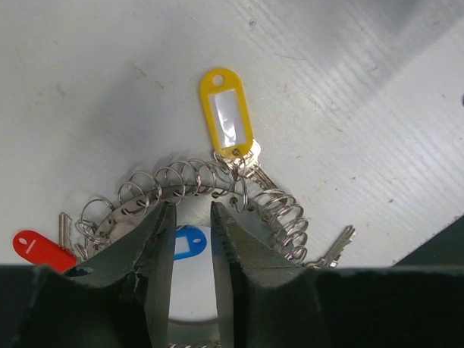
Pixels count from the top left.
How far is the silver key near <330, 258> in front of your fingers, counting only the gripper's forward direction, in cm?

Something like 0.9 cm.

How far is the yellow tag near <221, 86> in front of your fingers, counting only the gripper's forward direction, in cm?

Something like 5.9 cm.

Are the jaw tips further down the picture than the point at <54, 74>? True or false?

True.

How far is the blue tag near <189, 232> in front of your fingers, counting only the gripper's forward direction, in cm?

Something like 1.8 cm.

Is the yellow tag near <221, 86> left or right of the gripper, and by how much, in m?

Roughly 0.014 m right.

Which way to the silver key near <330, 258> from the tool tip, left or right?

Going by the photo, right.

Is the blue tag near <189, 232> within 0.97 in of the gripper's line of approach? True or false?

false

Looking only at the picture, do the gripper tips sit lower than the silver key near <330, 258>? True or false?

False.

